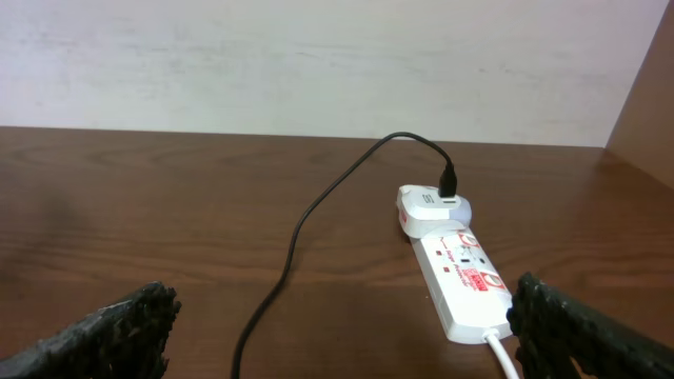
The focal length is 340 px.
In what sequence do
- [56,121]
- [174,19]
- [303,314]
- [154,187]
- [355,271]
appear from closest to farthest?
[303,314] → [355,271] → [154,187] → [174,19] → [56,121]

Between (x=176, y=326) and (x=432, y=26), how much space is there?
1.746ft

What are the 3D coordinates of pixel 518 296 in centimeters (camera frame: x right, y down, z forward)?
(5.1, 3.0, 9.3)

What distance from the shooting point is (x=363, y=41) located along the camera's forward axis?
54.3cm

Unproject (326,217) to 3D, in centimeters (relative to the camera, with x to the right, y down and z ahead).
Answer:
(-0.8, 3.5, 41.1)

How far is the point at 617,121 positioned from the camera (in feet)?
2.06

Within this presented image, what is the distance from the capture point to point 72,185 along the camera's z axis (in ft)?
1.46

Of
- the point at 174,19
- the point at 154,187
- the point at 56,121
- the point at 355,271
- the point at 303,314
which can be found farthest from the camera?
the point at 56,121

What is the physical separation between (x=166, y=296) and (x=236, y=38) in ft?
1.72

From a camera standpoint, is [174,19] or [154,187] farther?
[174,19]

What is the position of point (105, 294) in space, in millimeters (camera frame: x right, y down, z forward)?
(-201, 94, 298)

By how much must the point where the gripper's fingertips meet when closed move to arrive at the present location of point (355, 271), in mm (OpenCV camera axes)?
(21, 47, 243)

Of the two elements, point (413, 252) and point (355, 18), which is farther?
point (355, 18)

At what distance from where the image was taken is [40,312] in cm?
28.0

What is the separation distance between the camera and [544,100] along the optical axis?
23.89 inches

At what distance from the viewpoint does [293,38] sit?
53.6cm

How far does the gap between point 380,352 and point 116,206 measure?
350 mm

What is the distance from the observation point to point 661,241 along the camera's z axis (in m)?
0.40

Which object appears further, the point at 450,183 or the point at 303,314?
the point at 450,183

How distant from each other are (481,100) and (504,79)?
0.161 feet

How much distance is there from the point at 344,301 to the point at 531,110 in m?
0.53

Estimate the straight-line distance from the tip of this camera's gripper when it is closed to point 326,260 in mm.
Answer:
256

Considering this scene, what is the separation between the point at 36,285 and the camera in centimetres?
30.4

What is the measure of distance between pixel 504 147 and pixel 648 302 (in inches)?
13.92

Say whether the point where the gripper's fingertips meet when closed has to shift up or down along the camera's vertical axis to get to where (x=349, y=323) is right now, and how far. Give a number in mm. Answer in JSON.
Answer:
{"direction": "down", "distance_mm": 78}

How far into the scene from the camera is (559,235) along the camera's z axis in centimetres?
40.1

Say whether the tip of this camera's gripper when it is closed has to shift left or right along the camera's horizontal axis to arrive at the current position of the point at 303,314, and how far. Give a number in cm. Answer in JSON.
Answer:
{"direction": "left", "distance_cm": 2.5}
